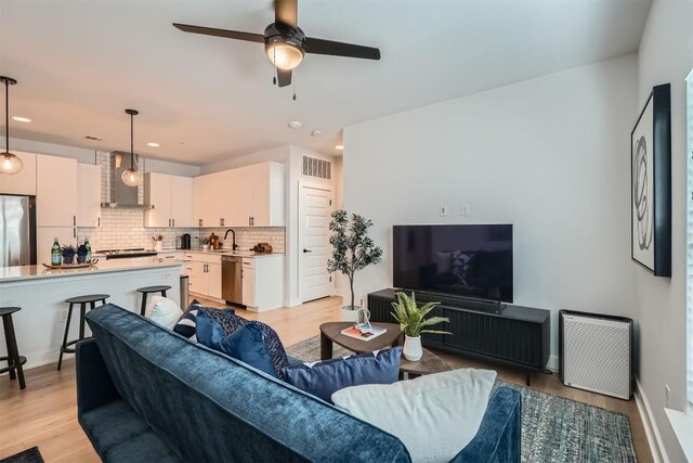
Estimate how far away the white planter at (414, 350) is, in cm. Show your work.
Endpoints: (412, 336), (412, 361)
Actual span ≈ 15.6 cm
Span in the image = 361 - 336 = 25 px
Focal length ≈ 320 px
Depth = focal length × actual span / span in the image = 320 × 15.6 / 25 = 199.7 cm
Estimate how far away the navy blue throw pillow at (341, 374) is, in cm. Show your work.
Endpoints: (282, 378), (401, 356)
Actual span ≈ 40.3 cm
Span in the image = √((401 - 282)² + (378 - 356)²) = 121 px
Depth = focal length × actual span / span in the image = 320 × 40.3 / 121 = 106.6 cm
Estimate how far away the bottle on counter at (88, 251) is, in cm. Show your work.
Endpoints: (87, 238), (88, 262)
Actual span ≈ 27.8 cm
Span in the image = √((88 - 87)² + (262 - 238)²) = 24 px
Depth = focal length × actual span / span in the image = 320 × 27.8 / 24 = 370.7 cm
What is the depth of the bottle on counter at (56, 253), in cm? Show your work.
Endpoints: (56, 238), (56, 265)
Actual span ≈ 29.3 cm
Span in the image = 265 - 238 = 27 px
Depth = focal length × actual span / span in the image = 320 × 29.3 / 27 = 347.3 cm
